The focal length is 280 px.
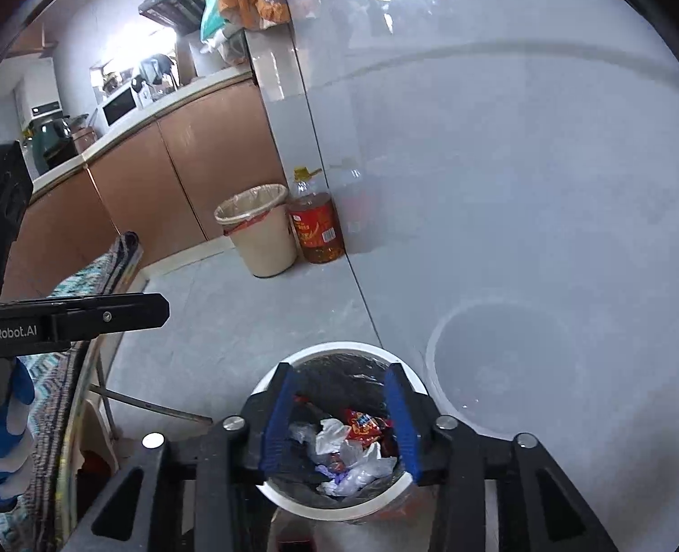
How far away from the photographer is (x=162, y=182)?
1.013m

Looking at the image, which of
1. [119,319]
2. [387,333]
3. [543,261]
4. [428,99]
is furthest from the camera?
[387,333]

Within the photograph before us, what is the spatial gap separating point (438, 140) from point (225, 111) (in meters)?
1.101

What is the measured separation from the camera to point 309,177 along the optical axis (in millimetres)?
883

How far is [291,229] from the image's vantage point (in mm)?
1005

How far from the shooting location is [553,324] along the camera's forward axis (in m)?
0.084

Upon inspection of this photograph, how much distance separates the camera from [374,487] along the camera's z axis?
0.928 ft

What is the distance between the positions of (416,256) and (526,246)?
153 mm

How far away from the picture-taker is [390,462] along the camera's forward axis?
0.316 meters

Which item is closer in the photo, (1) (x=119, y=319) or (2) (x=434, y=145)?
(1) (x=119, y=319)

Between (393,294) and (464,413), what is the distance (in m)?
0.214

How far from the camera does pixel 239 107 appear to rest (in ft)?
3.003

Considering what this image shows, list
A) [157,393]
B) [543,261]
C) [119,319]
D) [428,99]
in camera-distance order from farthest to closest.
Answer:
[157,393] > [428,99] > [119,319] > [543,261]

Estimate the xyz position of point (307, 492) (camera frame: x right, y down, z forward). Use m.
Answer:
(-0.043, 0.281, 0.281)

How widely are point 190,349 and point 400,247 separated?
2.742ft

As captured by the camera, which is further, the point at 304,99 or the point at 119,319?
the point at 304,99

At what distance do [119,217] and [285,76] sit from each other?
1015 mm

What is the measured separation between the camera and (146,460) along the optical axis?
4.7cm

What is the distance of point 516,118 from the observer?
73 millimetres

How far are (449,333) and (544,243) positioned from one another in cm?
14.3

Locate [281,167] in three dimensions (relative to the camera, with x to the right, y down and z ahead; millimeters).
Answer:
(-249, -471, 1112)

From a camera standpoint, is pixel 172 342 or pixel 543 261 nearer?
pixel 543 261

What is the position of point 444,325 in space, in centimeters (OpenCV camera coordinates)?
(8.8, 4.0, 21.9)
